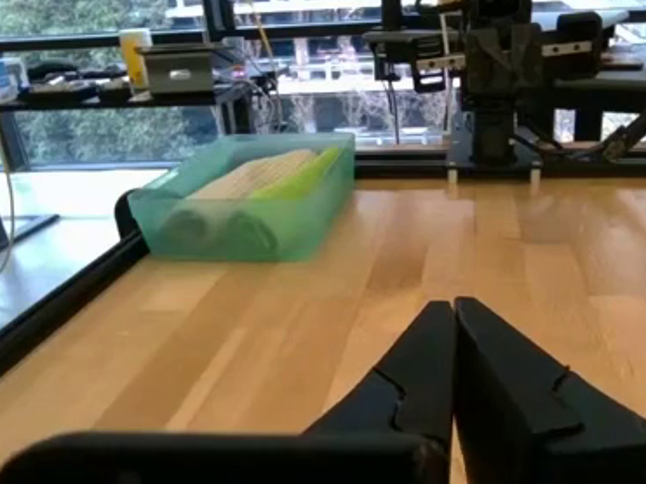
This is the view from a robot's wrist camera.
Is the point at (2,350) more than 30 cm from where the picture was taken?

yes

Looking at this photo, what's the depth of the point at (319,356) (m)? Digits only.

0.387

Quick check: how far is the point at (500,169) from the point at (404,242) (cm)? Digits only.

21.7

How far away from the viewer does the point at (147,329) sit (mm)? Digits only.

441

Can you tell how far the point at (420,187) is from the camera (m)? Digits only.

0.678

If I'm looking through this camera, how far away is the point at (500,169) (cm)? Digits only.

67.6

